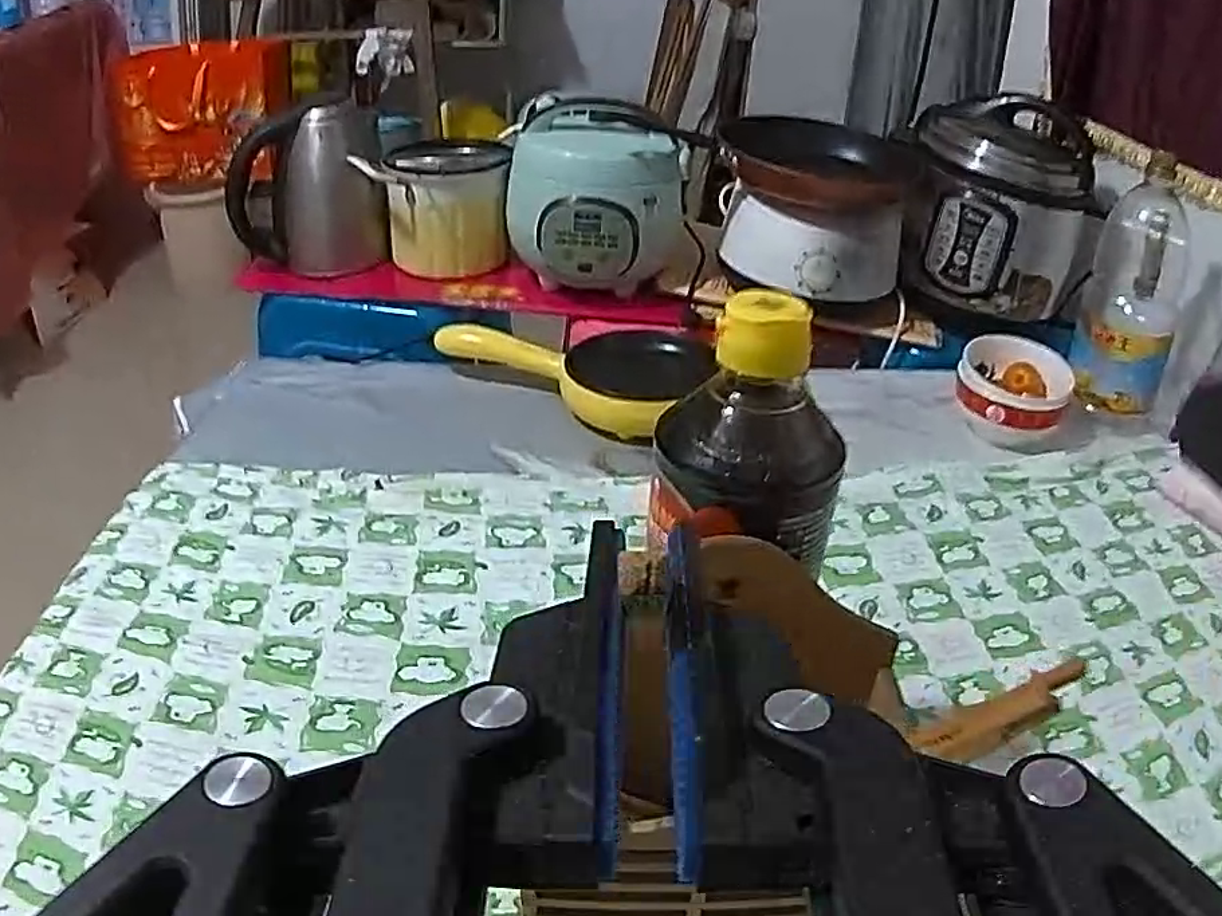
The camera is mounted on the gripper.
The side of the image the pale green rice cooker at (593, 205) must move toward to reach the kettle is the left.
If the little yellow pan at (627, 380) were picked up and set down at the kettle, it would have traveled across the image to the left.
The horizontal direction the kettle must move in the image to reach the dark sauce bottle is right.
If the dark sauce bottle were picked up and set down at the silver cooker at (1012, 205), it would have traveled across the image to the right.
